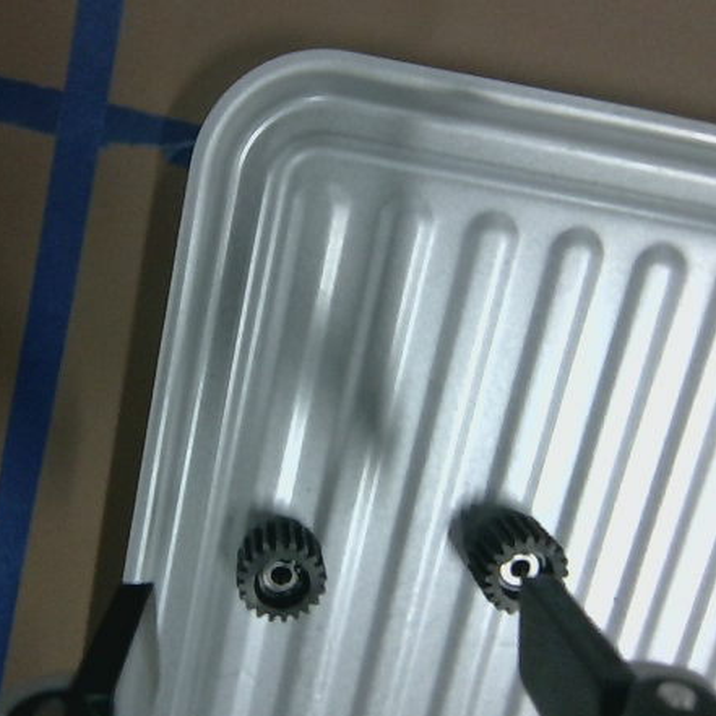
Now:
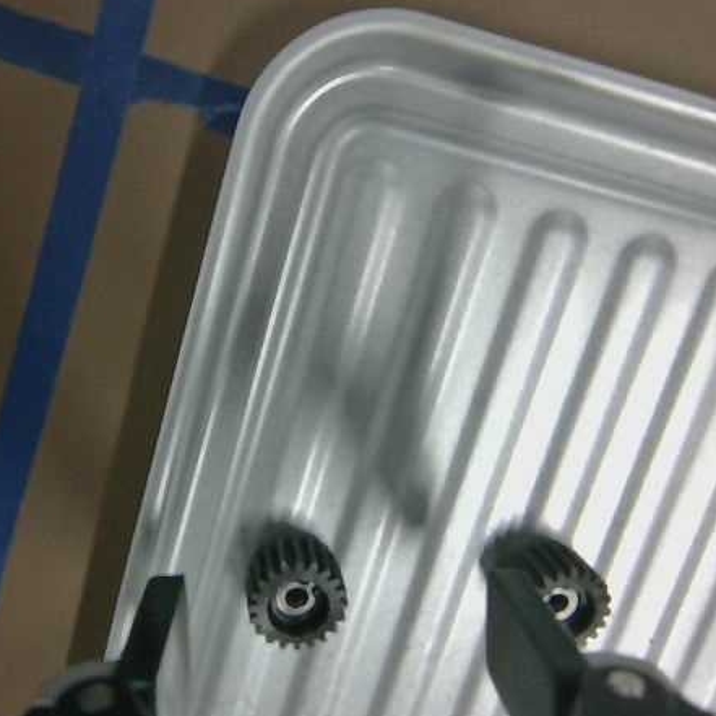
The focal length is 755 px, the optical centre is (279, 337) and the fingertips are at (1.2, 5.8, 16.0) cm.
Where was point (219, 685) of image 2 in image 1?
[221, 659]
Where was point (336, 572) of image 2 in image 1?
[315, 550]
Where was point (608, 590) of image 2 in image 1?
[565, 553]
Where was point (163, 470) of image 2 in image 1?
[152, 468]
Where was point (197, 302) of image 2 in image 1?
[170, 315]
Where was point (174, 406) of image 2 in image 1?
[157, 411]
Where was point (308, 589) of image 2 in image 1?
[290, 567]
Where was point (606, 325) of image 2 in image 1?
[545, 312]
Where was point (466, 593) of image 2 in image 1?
[439, 563]
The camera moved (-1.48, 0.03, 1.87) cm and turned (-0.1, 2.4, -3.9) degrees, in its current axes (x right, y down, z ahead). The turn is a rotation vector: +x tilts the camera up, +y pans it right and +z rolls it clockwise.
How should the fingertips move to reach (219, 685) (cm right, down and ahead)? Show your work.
In image 1: (221, 659)
Lens distortion: small
With the camera's turn undone = (221, 659) rotated by (0.1, -2.4, 3.9) degrees = (167, 653)
Disparity in x = 167 - 219 = -52 px
Pixels from centre = 167 - 279 = -112 px
Depth = (focal length · move right - pixels from centre · move ahead) / disparity = (755 · (-1.48) - (-112) · 1.87) / (-52) = (-1117.4 - (-209.44)) / (-52) = -907.96 / (-52) = 17.5 cm
Right of the camera = (x - centre x) · depth / focal length = (219 - 279) · 17.5 / 755 = -1.4 cm
Down from the camera = (y - centre y) · depth / focal length = (685 - 337) · 17.5 / 755 = 8.1 cm
From the fingertips = (right, down, depth) - fingertips = (-1.4, 8.1, 17.5) - (1.2, 5.8, 16.0) = (-2.6, 2.3, 1.5) cm
Between the fingers? no
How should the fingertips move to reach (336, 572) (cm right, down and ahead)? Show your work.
In image 1: (315, 550)
Lens distortion: small
With the camera's turn undone = (315, 550) rotated by (0.1, -2.4, 3.9) degrees = (269, 549)
Disparity in x = 269 - 336 = -67 px
Pixels from centre = 269 - 279 = -10 px
Depth = (focal length · move right - pixels from centre · move ahead) / disparity = (755 · (-1.48) - (-10) · 1.87) / (-67) = (-1117.4 - (-18.7)) / (-67) = -1098.7 / (-67) = 16.4 cm
Right of the camera = (x - centre x) · depth / focal length = (336 - 279) · 16.4 / 755 = 1.2 cm
Down from the camera = (y - centre y) · depth / focal length = (572 - 337) · 16.4 / 755 = 5.1 cm
From the fingertips = (right, down, depth) - fingertips = (1.2, 5.1, 16.4) - (1.2, 5.8, 16.0) = (0.0, -0.7, 0.4) cm
Between the fingers? yes
